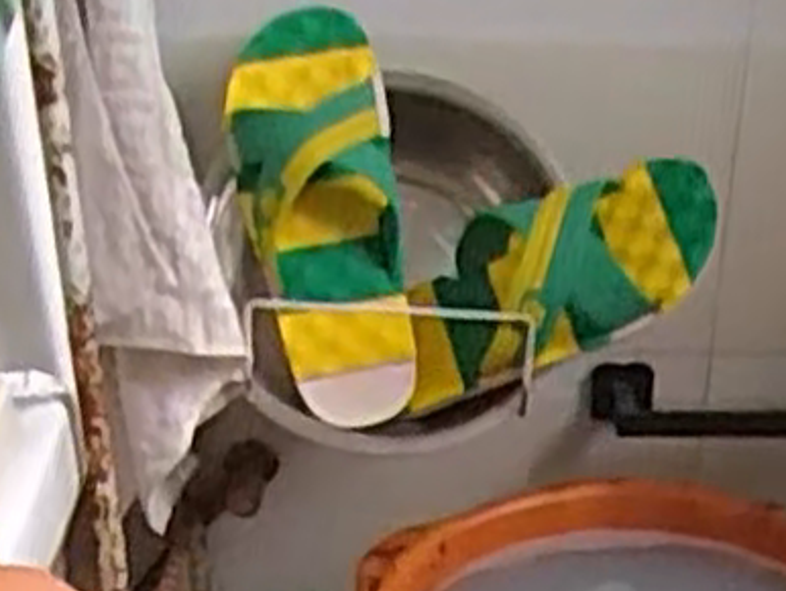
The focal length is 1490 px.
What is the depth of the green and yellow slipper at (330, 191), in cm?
97.9
